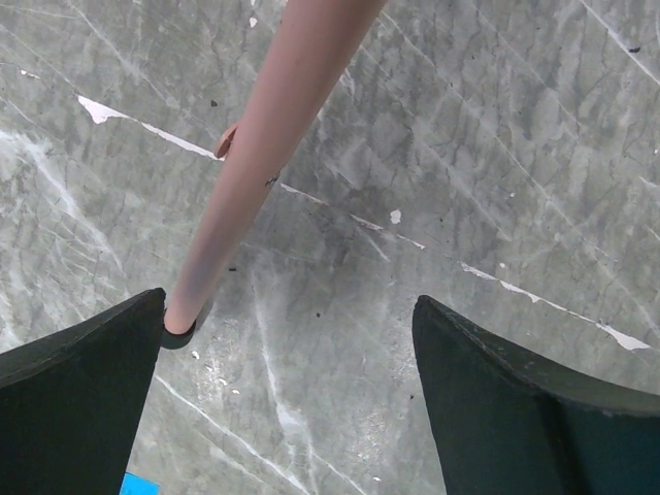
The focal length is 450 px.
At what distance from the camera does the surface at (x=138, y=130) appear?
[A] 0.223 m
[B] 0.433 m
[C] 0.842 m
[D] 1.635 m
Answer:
A
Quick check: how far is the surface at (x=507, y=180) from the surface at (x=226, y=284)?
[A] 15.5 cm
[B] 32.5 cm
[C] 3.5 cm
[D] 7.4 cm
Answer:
A
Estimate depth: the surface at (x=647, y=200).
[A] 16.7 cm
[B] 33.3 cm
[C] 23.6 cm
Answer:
C
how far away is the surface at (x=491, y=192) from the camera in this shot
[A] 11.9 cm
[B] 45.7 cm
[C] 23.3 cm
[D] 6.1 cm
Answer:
C
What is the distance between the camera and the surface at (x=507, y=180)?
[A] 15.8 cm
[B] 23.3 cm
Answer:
B
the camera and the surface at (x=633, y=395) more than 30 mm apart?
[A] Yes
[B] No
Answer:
A
